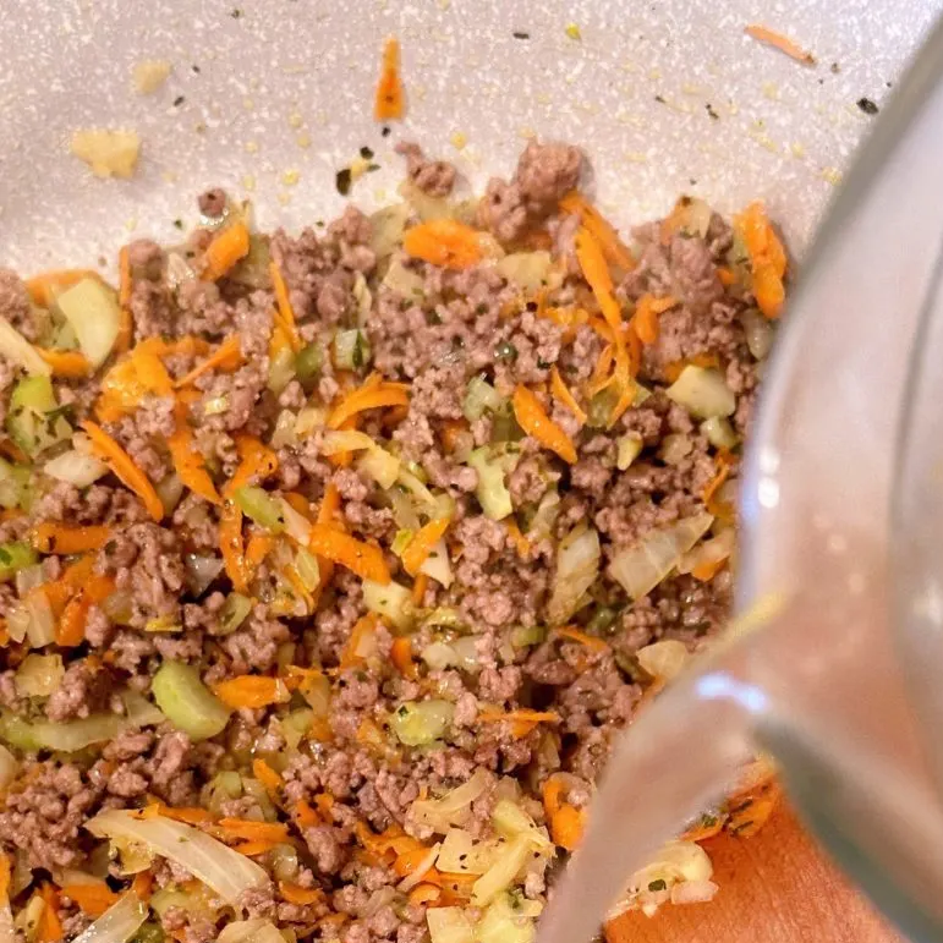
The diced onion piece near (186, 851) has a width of 0.3in.
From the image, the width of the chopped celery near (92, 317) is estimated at 0.4in.
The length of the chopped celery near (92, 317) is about 0.6in.
